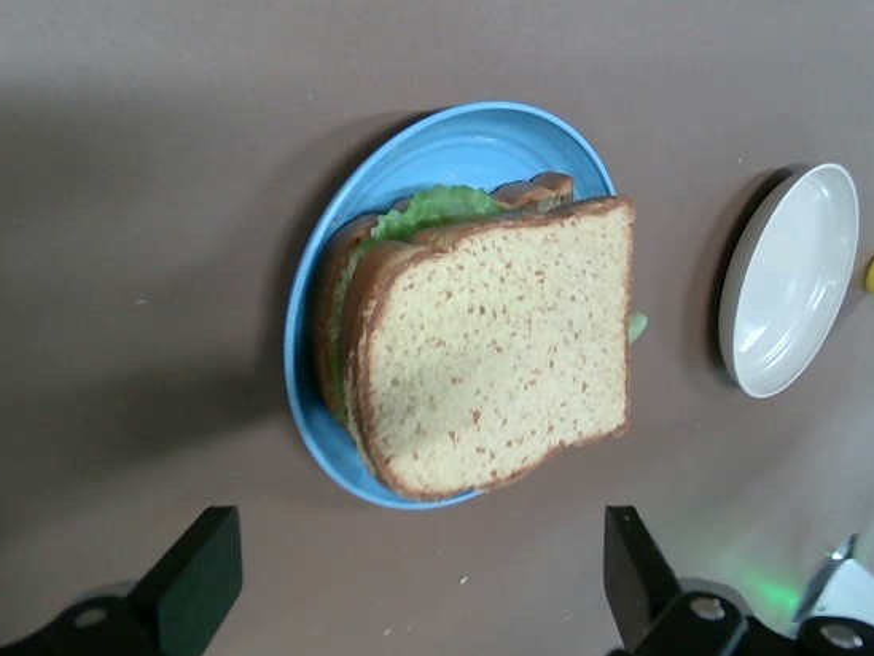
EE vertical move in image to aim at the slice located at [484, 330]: Up
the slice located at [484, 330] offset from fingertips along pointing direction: 8.4 centimetres
